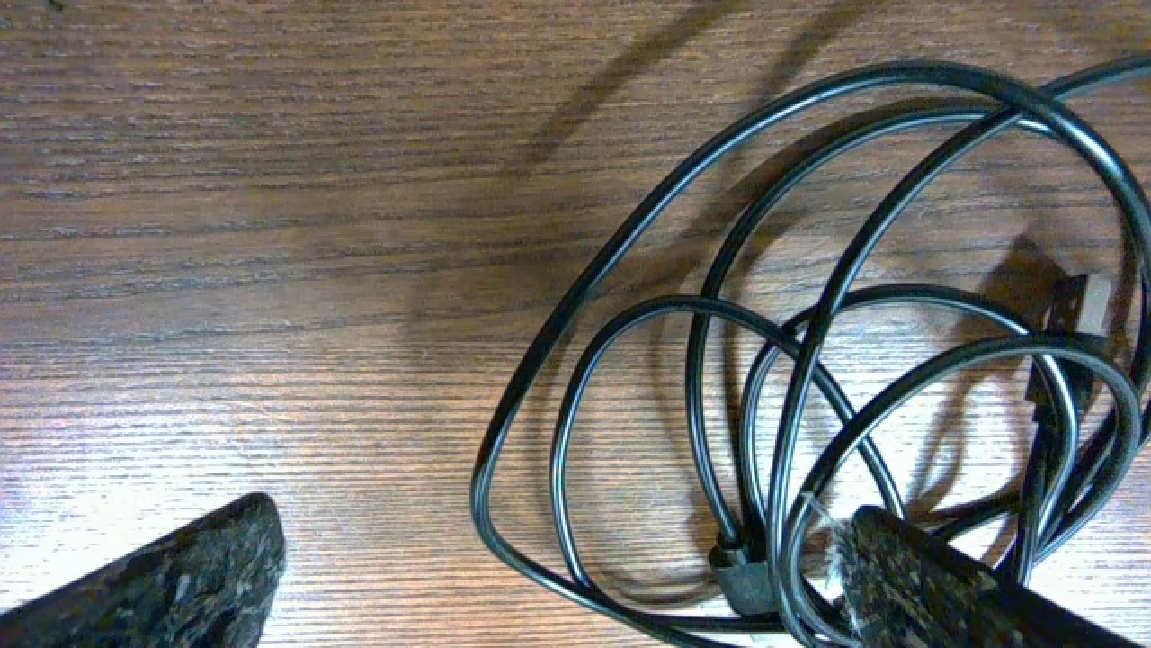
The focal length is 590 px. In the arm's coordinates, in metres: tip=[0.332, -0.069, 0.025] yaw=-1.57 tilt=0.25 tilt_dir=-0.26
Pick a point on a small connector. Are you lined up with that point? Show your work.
Small connector: pixel (1076, 315)
Going straight down, the gripper lands at: (562, 449)
Offset right in the image: about 0.110 m
Offset up in the image: about 0.030 m
Image right, in the arm's axes = (cos(yaw), sin(yaw)) = (cos(-1.57), sin(-1.57)) = (0.001, -1.000)
Image up, in the arm's axes = (-sin(yaw), cos(yaw)) = (1.000, 0.001)
Move = offset right * image right + offset up * image up = 0.110 * (0.001, -1.000) + 0.030 * (1.000, 0.001) = (0.030, -0.110) m
New position = tip + move = (0.332, -0.069) + (0.030, -0.110) = (0.362, -0.179) m
Length of the move = sqrt(0.030^2 + (-0.110)^2) = 0.114 m
Lined up (within 0.02 m)? 0.114 >= 0.02, so no
